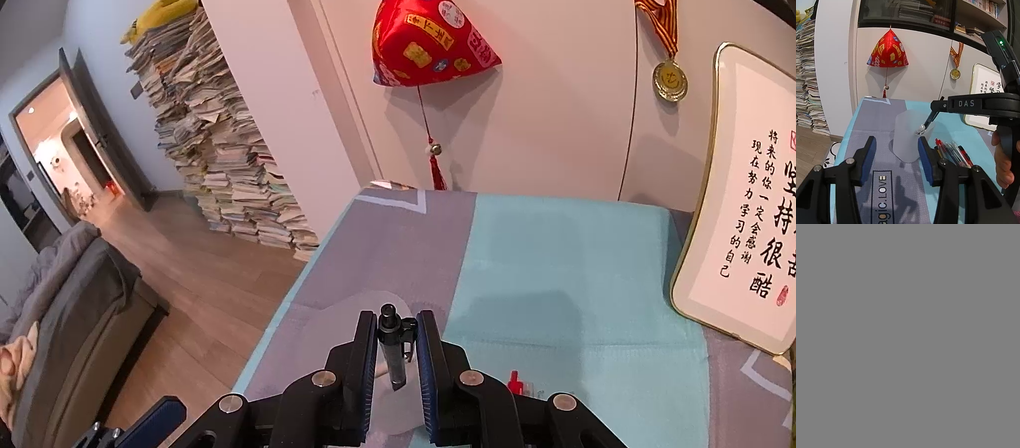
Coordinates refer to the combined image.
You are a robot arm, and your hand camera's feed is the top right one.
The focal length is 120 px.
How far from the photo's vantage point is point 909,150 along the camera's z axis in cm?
21.4

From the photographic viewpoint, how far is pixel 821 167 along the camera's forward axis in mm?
59

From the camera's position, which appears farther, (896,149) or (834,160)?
(834,160)

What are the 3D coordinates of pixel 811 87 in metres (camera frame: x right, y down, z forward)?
(-0.727, -0.183, 0.628)

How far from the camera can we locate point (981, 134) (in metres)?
0.36

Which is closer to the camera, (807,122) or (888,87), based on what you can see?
(888,87)

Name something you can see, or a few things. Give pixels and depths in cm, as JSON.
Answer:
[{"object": "medal", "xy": [955, 73], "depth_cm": 62.5}, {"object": "red pouch ornament", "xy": [887, 52], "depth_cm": 40.2}, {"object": "frosted white pen cup", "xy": [910, 136], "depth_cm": 19.4}]

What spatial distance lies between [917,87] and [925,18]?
43.0cm

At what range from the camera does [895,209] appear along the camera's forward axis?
0.15 meters

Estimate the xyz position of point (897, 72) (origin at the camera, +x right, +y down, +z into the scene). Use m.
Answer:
(-0.056, -0.224, 0.614)

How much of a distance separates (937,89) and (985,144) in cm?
46.1

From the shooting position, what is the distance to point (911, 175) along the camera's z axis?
0.701ft

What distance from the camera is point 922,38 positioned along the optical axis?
20.32 inches

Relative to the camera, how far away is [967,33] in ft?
2.12

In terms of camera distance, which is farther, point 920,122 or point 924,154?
point 920,122

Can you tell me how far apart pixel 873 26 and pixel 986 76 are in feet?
1.92

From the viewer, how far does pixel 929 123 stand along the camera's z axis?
0.20 m

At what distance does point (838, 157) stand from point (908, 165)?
0.16 metres
